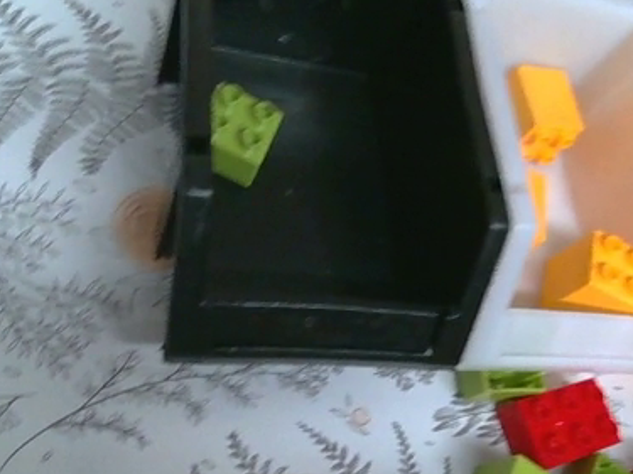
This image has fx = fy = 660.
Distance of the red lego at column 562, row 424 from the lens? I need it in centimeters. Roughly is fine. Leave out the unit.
29
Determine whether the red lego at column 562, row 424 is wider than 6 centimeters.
no
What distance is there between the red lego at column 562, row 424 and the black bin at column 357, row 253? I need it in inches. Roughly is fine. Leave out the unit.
5
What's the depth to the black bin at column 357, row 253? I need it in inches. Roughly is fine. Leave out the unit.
12
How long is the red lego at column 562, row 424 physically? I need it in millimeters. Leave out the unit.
49
